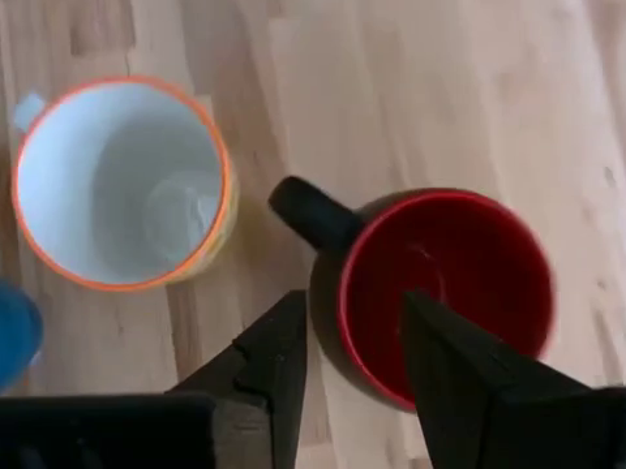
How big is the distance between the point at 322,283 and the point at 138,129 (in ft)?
0.376

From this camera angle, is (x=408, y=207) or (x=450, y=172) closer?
(x=408, y=207)

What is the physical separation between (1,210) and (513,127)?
0.337 meters

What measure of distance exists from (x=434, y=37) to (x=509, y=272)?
0.183 meters

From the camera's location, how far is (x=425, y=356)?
0.281 ft

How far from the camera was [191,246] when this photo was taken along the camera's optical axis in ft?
0.884

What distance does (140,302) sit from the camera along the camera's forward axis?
266 millimetres

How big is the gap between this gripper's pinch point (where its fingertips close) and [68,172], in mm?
155

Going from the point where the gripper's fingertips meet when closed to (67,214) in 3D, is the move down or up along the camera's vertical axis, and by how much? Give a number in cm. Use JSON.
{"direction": "up", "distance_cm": 2.8}

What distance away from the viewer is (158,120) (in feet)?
0.639

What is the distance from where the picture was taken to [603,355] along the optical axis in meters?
0.268

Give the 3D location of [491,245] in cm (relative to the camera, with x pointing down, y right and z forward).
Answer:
(0.5, 8.2, 19.5)

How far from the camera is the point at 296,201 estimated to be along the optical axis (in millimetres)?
188

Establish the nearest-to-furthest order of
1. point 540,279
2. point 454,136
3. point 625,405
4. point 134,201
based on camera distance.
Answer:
point 625,405
point 540,279
point 134,201
point 454,136

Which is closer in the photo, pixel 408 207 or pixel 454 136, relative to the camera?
pixel 408 207

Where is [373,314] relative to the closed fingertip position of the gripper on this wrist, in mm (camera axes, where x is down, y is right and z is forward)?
(30, 25, 148)

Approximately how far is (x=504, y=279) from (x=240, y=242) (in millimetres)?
155

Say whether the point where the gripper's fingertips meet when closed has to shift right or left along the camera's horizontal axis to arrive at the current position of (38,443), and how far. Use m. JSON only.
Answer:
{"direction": "left", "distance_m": 0.036}

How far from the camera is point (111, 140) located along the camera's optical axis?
0.203 metres

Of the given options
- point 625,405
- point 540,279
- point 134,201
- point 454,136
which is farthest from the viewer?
point 454,136

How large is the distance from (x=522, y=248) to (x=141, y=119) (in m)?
0.175

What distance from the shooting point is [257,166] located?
27.7 cm

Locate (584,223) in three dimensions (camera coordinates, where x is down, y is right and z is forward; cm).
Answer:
(-0.7, 18.0, 27.7)

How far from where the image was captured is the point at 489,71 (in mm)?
287

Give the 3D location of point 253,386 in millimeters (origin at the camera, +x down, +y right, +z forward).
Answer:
(22, -8, 61)

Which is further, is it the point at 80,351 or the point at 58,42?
the point at 58,42

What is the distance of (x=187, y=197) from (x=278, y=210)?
0.336ft
